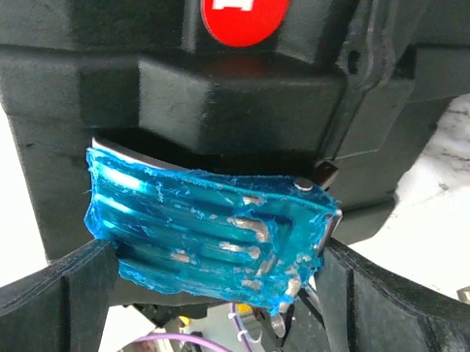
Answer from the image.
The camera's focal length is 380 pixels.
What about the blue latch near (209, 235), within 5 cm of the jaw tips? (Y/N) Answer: Y
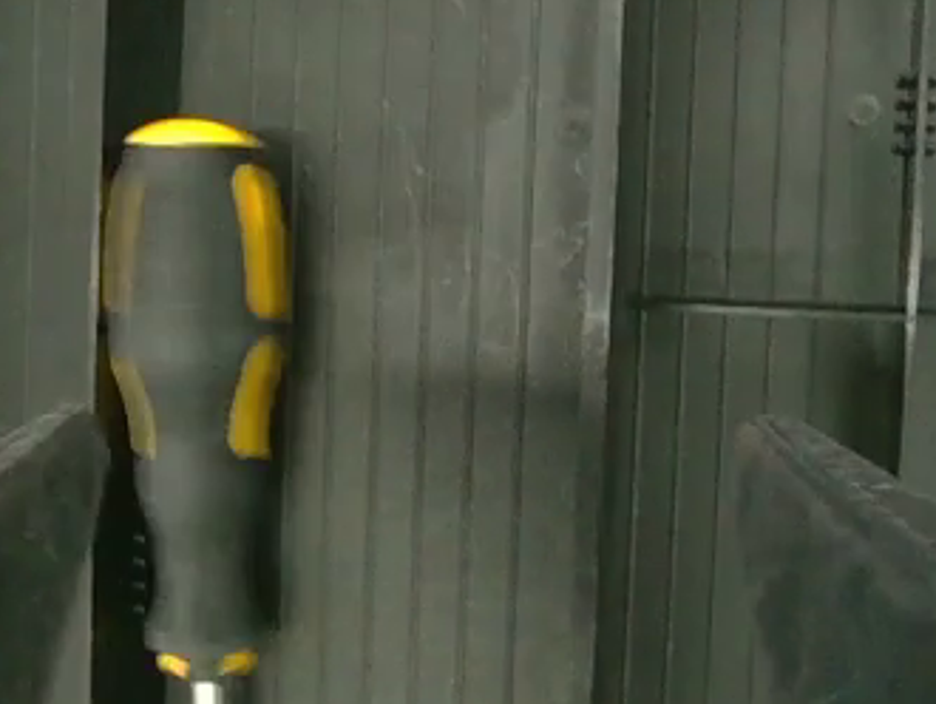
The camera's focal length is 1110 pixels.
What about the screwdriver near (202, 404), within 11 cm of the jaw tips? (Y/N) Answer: Y
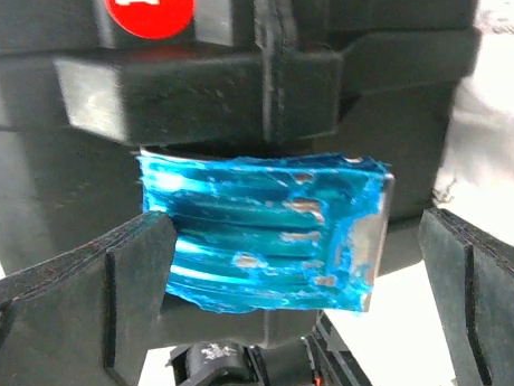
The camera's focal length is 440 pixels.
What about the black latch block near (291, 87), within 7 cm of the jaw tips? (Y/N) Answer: Y
